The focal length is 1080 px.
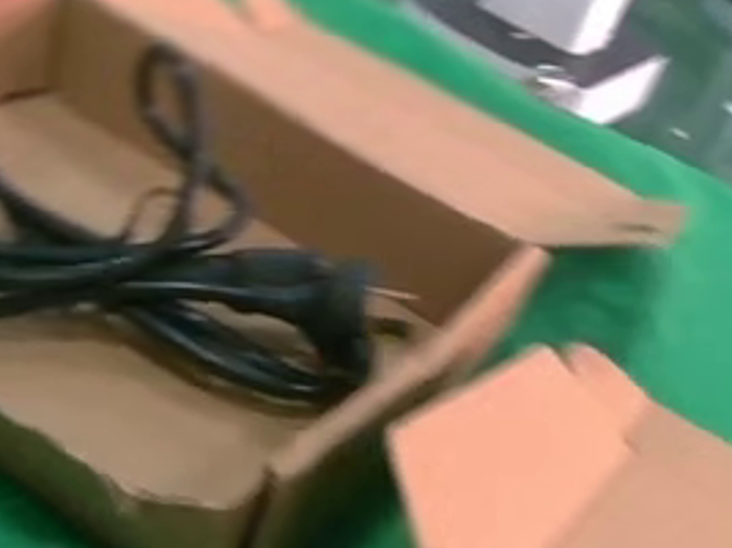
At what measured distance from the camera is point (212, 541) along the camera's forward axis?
266mm

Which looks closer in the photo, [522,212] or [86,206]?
[86,206]

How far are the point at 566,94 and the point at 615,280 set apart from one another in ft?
6.213

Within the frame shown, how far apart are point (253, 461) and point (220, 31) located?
31.4 centimetres

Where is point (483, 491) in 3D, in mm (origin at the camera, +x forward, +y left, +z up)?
(282, -31, -56)

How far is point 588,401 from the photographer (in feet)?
1.197

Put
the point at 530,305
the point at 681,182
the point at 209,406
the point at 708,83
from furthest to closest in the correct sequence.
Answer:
the point at 708,83 > the point at 681,182 > the point at 530,305 > the point at 209,406

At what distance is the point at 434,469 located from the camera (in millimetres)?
270

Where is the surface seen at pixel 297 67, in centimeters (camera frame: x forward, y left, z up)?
(61.3, 3.9, 11.9)

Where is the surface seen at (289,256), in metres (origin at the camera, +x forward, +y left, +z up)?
(0.383, 0.026, 0.007)

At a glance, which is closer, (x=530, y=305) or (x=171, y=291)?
(x=171, y=291)

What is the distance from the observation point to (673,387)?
453 mm

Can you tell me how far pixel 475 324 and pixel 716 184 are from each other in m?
0.379

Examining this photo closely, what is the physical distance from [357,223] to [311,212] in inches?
0.86

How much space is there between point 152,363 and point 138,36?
0.169 metres

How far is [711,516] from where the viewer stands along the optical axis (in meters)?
0.350

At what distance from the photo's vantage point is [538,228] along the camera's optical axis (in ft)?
1.458

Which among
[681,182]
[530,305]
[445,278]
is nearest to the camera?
[445,278]

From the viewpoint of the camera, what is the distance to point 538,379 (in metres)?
0.344

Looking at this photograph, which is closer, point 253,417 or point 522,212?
point 253,417

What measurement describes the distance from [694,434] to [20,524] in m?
0.244

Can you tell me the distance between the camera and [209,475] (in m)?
0.331

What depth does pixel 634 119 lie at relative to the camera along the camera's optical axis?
3122 millimetres
